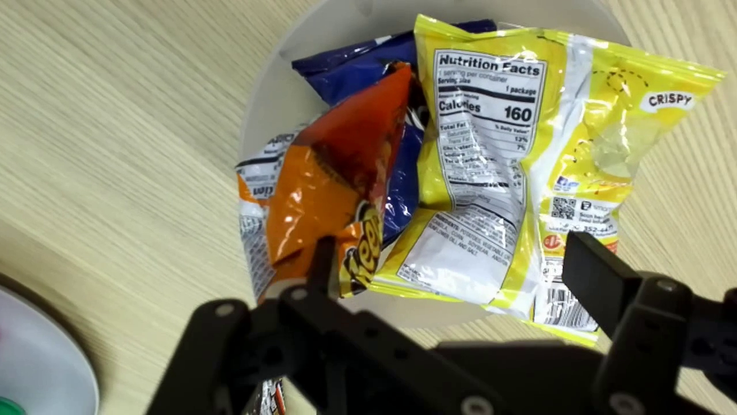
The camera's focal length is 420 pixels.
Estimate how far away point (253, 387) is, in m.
0.113
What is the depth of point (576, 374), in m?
0.087
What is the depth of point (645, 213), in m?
0.332
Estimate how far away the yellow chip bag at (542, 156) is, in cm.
20.2
